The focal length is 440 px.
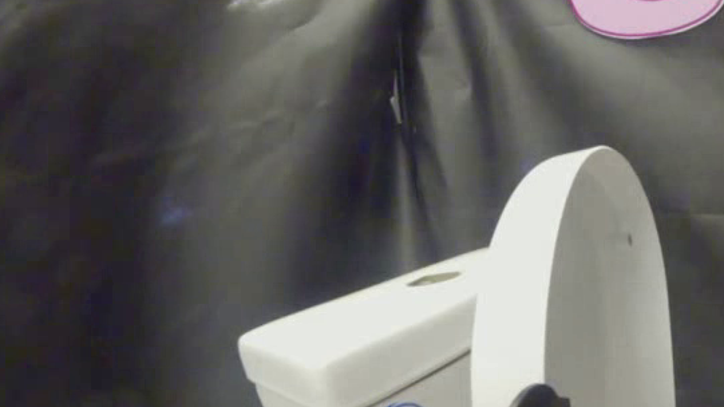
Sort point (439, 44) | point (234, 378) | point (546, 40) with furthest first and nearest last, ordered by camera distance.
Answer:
point (439, 44)
point (546, 40)
point (234, 378)

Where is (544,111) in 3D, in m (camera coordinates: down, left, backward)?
(-0.163, -0.257, -0.602)

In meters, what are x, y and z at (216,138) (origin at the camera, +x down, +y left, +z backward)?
(-0.094, 0.189, -0.526)

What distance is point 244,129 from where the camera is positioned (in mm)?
543

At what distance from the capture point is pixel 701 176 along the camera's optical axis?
1.386ft

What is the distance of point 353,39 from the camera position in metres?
0.631

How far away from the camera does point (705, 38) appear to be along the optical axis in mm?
410

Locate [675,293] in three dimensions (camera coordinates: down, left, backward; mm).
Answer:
(130, -398, -449)

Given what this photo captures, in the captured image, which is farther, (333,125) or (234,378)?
(333,125)

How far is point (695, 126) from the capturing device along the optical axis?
1.406ft

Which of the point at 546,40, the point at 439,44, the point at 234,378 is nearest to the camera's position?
the point at 234,378

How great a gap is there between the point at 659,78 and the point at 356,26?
1.464 ft

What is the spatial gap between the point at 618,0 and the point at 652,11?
5.8 cm

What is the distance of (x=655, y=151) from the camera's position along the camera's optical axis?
0.473 meters

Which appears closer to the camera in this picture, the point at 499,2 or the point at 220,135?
the point at 220,135

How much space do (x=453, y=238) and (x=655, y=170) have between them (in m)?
0.328

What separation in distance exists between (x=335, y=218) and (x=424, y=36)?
1.303 feet

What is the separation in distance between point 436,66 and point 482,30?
10.4 cm

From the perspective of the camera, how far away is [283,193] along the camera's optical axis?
564 millimetres

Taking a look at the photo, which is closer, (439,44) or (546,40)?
(546,40)

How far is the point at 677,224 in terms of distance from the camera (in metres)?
0.449

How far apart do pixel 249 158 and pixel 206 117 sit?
3.39 inches

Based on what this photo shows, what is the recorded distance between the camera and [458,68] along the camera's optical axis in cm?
68.9
